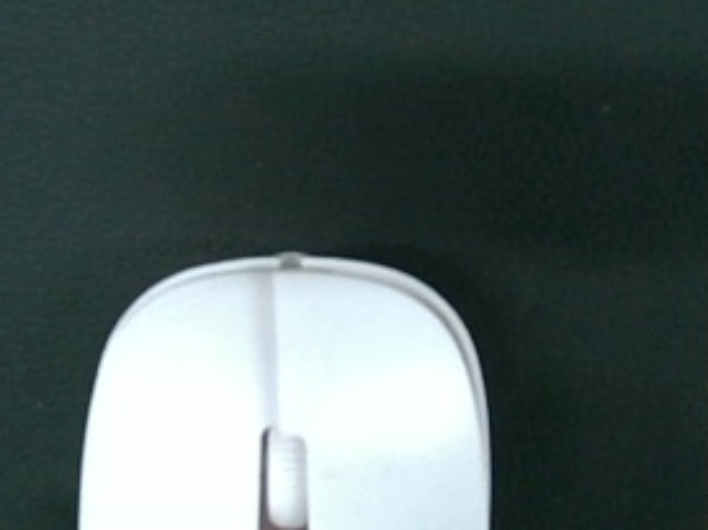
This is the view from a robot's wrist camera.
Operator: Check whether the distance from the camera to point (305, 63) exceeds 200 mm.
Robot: nope
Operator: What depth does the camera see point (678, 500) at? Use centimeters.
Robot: The depth is 17.1 cm.
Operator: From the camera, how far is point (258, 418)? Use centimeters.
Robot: About 14.1 cm.
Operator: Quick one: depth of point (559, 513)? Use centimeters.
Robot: 17.2 cm or so.
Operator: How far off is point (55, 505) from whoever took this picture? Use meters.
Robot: 0.174 m.
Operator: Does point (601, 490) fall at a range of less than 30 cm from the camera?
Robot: yep
